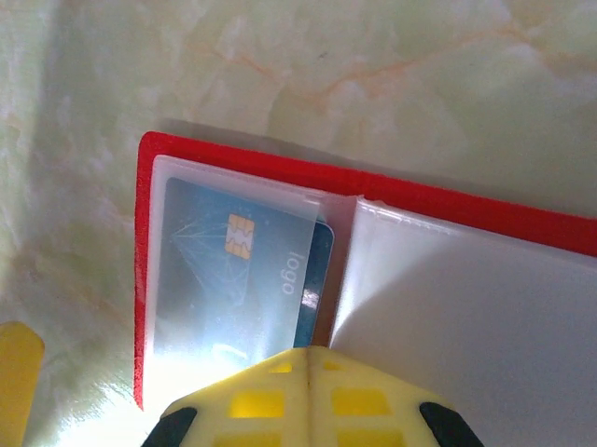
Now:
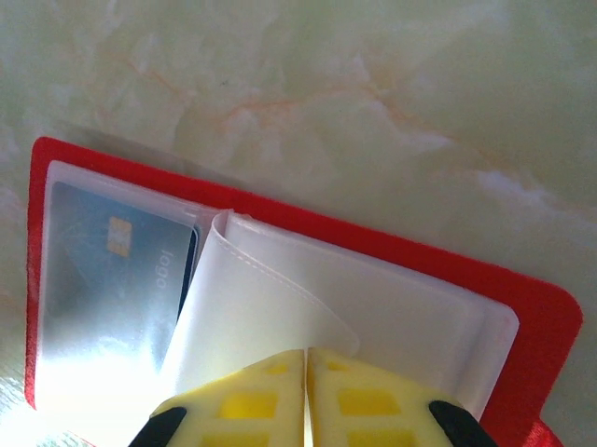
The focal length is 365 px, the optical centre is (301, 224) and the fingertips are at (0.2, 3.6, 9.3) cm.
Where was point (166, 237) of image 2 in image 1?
[296, 236]
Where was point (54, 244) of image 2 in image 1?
[166, 244]
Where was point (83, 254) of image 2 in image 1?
[198, 255]
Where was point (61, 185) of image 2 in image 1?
[174, 181]
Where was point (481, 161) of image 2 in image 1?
out of view
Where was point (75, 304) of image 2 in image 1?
[187, 308]
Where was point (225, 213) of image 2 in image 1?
[353, 200]
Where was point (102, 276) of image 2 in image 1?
[219, 280]
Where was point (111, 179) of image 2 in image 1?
[217, 172]
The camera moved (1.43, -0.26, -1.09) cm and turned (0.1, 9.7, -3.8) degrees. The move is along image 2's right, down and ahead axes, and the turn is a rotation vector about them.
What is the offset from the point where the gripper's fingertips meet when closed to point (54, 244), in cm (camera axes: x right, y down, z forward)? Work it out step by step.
In image 1: (166, 244)
Lens distortion: too large to triangulate
Depth by eye ≈ 12.0 cm
Right of the camera = (x - centre x) × depth / focal length = (54 - 301) × 12.0 / 365 = -8.1 cm
Down from the camera = (y - centre y) × depth / focal length = (244 - 224) × 12.0 / 365 = 0.7 cm
Offset = (right, down, depth) - fingertips = (-8.1, 0.7, 12.0) - (0.2, 3.6, 9.3) = (-8.3, -2.9, 2.7) cm
Is that point where the fingertips would close? no
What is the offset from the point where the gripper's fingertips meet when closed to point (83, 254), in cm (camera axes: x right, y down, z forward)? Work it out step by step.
In image 1: (198, 255)
Lens distortion: too large to triangulate
Depth by eye ≈ 11.5 cm
Right of the camera = (x - centre x) × depth / focal length = (83 - 301) × 11.5 / 365 = -6.9 cm
Down from the camera = (y - centre y) × depth / focal length = (254 - 224) × 11.5 / 365 = 0.9 cm
Offset = (right, down, depth) - fingertips = (-6.9, 0.9, 11.5) - (0.2, 3.6, 9.3) = (-7.1, -2.7, 2.2) cm
Is that point where the fingertips would close? no
